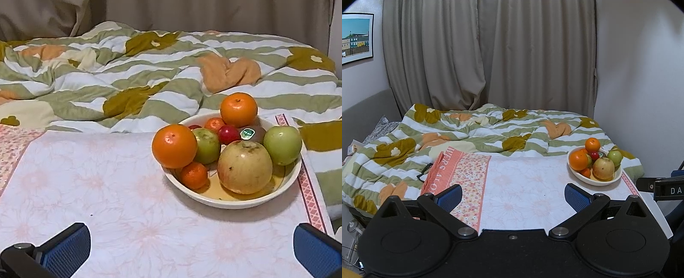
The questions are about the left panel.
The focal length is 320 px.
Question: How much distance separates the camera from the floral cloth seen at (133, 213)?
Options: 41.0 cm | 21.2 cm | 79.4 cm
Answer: 41.0 cm

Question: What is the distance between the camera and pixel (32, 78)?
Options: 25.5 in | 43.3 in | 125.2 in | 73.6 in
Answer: 43.3 in

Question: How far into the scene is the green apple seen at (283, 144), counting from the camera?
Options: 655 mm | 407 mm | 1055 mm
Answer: 407 mm

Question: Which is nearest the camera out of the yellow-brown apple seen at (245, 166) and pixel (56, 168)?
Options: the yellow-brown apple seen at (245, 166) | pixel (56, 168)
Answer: the yellow-brown apple seen at (245, 166)

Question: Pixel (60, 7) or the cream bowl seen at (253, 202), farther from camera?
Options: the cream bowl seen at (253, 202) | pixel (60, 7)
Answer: pixel (60, 7)

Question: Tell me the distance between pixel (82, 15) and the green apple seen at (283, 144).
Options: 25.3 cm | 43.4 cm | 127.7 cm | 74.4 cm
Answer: 127.7 cm

